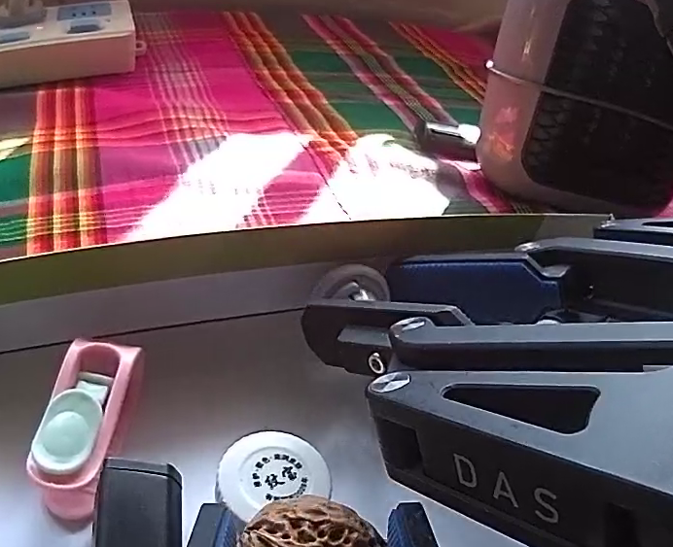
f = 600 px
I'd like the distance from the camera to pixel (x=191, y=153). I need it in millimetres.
259 millimetres
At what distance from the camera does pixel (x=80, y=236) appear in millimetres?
206 millimetres
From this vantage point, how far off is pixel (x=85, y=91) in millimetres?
292 millimetres
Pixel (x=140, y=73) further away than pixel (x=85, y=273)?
yes
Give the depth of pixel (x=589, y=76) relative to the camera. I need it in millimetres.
236 millimetres
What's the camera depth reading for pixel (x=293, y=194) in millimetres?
249 millimetres
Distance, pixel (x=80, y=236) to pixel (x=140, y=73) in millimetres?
159 millimetres
